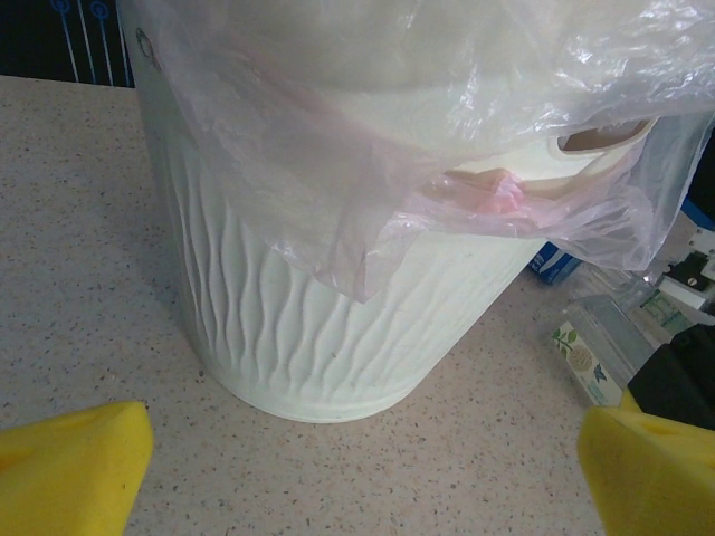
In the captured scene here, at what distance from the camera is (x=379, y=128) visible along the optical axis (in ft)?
0.324

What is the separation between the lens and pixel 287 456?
29.1 cm

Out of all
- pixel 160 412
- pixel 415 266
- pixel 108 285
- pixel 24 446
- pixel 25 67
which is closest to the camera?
pixel 24 446

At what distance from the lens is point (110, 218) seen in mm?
391

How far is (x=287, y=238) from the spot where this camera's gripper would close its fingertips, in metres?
0.054

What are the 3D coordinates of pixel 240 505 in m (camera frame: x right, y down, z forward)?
(-0.072, 0.146, 0.264)

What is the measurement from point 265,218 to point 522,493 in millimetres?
299

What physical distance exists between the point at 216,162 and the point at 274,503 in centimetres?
23.5

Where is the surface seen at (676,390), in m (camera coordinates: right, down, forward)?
(0.189, 0.073, 0.255)

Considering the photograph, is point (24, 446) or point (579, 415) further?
point (579, 415)

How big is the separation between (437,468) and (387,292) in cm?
18.9

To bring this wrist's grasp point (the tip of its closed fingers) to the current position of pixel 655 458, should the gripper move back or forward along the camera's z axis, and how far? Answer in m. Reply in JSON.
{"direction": "back", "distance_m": 0.022}

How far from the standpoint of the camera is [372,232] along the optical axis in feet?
0.370

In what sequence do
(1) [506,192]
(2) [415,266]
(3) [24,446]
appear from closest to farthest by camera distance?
(3) [24,446] → (1) [506,192] → (2) [415,266]

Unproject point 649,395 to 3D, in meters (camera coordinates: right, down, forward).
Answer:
(0.183, 0.080, 0.269)

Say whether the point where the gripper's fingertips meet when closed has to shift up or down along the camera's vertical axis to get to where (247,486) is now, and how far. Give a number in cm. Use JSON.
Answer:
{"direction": "down", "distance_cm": 10.4}

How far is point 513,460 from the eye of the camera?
1.073 feet

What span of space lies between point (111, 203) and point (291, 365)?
275 millimetres

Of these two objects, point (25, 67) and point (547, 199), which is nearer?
point (547, 199)

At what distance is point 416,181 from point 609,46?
4.7 centimetres

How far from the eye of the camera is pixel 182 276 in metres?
0.246

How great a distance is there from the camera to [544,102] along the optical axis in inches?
3.64

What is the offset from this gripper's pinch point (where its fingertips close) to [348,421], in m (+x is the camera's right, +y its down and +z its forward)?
(-0.008, 0.078, 0.224)

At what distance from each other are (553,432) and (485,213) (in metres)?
0.293

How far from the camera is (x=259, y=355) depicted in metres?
0.245

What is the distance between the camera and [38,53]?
1.603 ft
